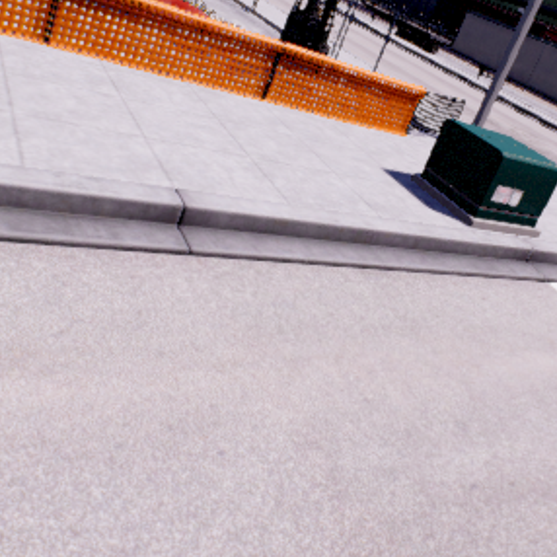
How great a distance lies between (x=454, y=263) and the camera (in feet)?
24.0

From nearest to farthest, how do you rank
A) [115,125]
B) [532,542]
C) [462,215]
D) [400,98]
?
[532,542], [115,125], [462,215], [400,98]

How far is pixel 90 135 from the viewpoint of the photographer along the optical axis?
6460mm

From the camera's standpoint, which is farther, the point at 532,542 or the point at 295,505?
the point at 532,542

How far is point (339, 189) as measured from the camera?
763cm

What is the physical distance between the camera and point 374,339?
5.37m

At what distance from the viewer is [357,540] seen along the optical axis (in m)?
3.54

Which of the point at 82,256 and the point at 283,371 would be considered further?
the point at 82,256

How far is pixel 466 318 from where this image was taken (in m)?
6.30

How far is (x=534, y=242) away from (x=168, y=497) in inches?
265

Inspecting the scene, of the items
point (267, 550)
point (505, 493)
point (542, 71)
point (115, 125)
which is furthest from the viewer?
point (542, 71)

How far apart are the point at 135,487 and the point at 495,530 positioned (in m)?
2.13

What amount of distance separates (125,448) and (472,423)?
253 centimetres

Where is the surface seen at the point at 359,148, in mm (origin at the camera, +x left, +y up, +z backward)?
(-1324, 2102, -9737)

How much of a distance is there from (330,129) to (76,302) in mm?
6595

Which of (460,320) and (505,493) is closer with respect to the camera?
(505,493)

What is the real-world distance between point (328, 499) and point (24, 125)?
4.45 metres

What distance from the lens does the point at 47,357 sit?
4.04 m

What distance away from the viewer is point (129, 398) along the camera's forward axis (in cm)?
395

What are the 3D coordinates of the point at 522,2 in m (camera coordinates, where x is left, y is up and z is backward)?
(-21.52, 24.33, -49.45)

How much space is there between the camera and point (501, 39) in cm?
3442

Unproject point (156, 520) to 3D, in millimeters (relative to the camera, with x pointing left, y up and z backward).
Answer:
(533, -1113, -3315)

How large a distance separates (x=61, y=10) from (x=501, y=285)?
6814 mm
